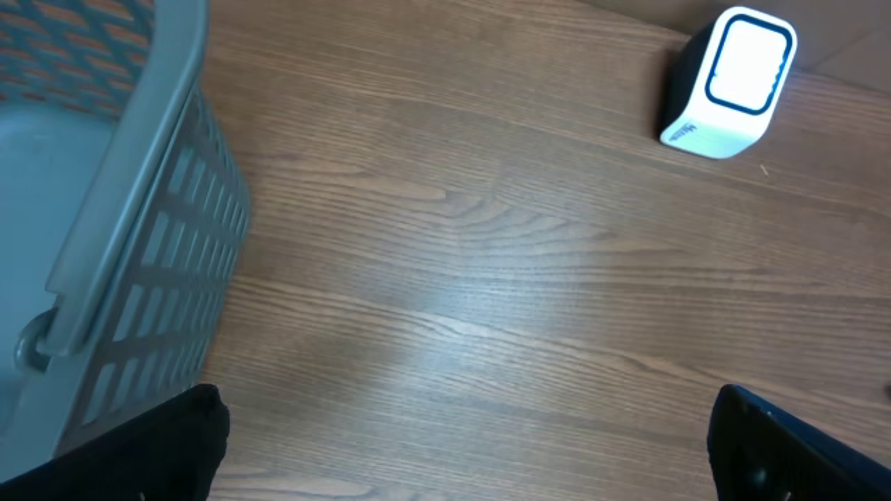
**Question:** How far is the grey plastic lattice basket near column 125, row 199 displaced sideways from the gripper fingers in centimeters?
**Answer:** left 11.4

**Question:** How far into the scene is the grey plastic lattice basket, counting from the camera in centimeters? Leave out the unit.
**Answer:** 16.0

